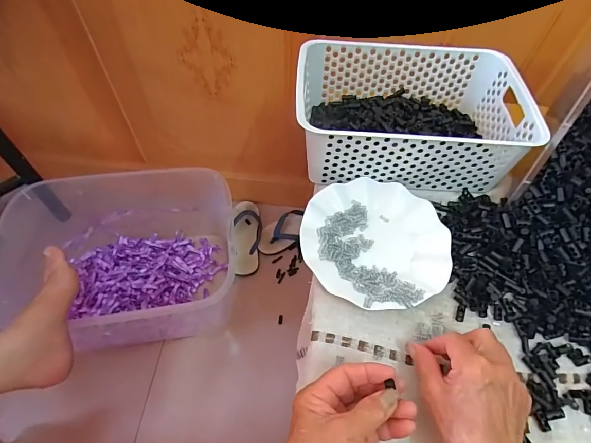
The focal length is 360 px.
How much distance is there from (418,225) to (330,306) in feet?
0.526

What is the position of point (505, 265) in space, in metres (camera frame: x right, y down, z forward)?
(0.253, 0.054, 0.422)

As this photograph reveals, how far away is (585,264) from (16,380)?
73.5 centimetres

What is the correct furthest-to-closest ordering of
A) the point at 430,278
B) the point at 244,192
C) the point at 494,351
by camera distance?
the point at 244,192
the point at 430,278
the point at 494,351

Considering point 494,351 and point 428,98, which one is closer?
point 494,351

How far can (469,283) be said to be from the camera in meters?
0.416

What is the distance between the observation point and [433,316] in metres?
0.407

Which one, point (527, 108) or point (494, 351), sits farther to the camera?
point (527, 108)

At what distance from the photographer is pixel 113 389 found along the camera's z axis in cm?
81.0

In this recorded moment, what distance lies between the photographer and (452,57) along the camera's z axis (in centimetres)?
53.2

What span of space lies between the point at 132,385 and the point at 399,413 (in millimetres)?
716

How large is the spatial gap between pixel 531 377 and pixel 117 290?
824 millimetres

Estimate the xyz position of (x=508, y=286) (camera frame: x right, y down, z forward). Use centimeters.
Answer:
(25.4, 7.8, 41.7)

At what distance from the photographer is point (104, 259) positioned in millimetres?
922

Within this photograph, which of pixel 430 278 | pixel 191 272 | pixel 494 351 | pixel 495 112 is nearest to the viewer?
pixel 494 351

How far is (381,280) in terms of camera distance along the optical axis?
0.417 m

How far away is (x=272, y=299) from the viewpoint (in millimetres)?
933

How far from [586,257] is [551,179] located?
9.8cm

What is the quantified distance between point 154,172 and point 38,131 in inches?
11.72

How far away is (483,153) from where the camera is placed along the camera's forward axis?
43.8 centimetres

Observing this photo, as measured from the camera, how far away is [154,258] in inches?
36.36

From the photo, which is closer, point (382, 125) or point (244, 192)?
point (382, 125)

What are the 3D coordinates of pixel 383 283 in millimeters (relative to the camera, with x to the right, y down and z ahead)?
(104, 73, 415)
